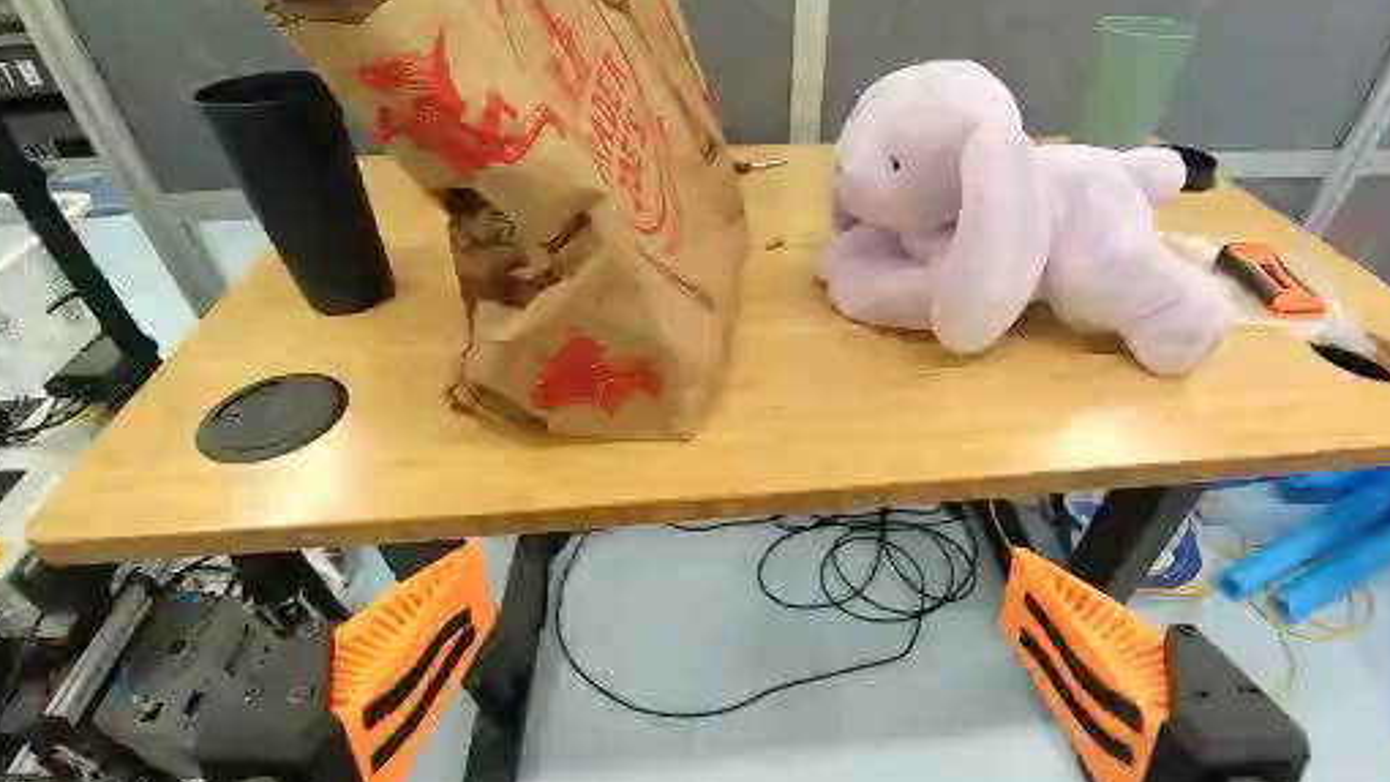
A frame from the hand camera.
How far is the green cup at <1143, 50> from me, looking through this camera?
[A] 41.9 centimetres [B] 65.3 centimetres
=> B
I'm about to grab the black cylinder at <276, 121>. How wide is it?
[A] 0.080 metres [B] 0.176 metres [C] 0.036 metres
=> A
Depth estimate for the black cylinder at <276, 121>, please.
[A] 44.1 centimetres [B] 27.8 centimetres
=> A
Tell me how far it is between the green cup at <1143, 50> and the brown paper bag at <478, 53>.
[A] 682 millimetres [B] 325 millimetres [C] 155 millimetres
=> A
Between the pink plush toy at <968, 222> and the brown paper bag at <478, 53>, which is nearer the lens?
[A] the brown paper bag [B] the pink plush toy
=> A
